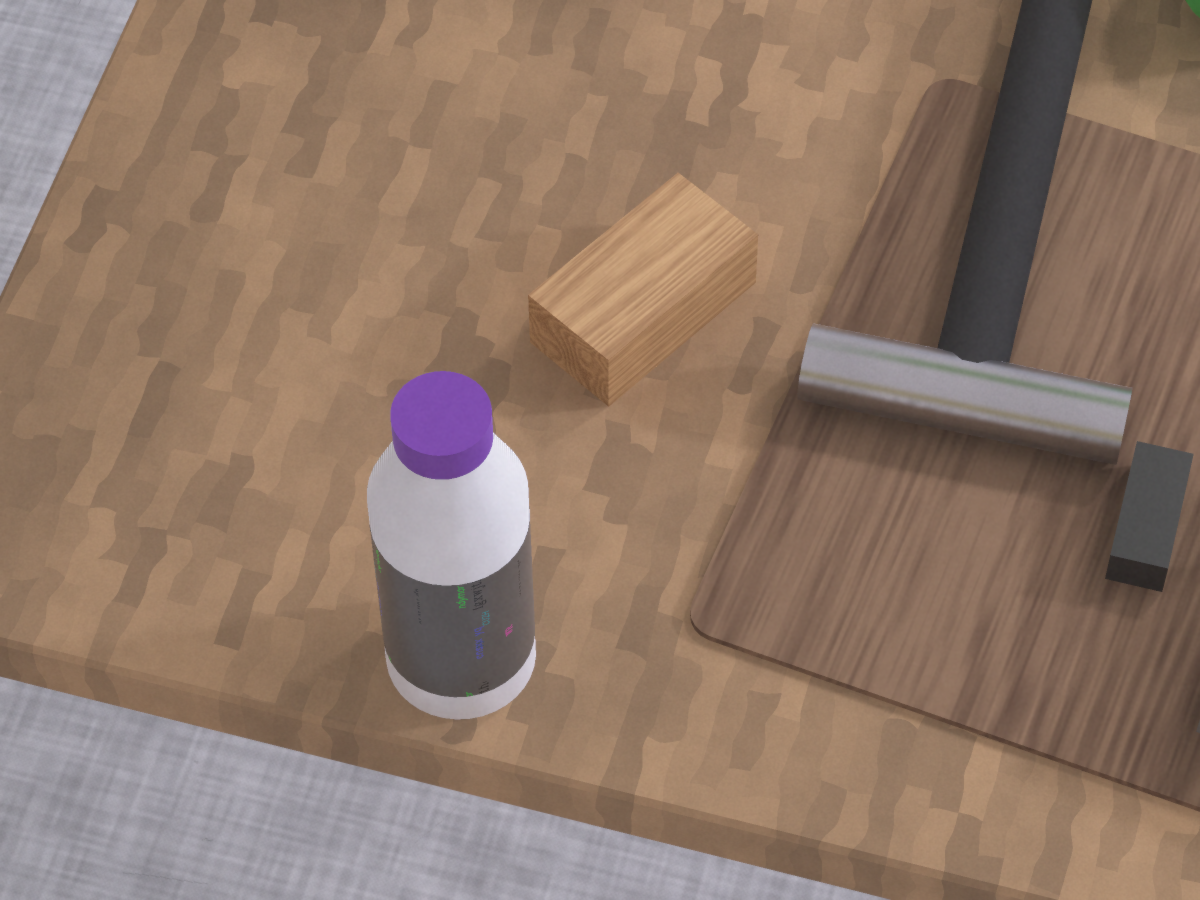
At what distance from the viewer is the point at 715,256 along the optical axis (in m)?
1.189

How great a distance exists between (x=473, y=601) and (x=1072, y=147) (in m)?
0.319

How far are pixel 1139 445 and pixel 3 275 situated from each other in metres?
1.200

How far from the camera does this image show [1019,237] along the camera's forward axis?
1.194m

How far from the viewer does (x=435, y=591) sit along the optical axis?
1.055 metres

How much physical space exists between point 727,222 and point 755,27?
11.6cm

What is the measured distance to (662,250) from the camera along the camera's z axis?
1190 millimetres

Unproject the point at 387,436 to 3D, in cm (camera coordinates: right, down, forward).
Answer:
(-7.3, -0.5, 118.3)

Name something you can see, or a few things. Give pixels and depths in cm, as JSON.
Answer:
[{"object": "block", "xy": [643, 288], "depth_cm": 118.1}]

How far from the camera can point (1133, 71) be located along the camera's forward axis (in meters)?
1.268

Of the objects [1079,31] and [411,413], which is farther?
[1079,31]

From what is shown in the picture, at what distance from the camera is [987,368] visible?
1.161 metres

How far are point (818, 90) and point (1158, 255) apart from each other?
5.54 inches

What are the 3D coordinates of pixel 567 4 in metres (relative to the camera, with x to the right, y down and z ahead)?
(-0.012, -0.166, 1.288)

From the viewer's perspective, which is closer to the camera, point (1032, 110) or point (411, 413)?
point (411, 413)

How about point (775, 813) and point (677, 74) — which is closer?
point (775, 813)

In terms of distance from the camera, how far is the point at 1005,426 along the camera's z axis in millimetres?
1159

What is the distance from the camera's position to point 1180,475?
1.151 metres
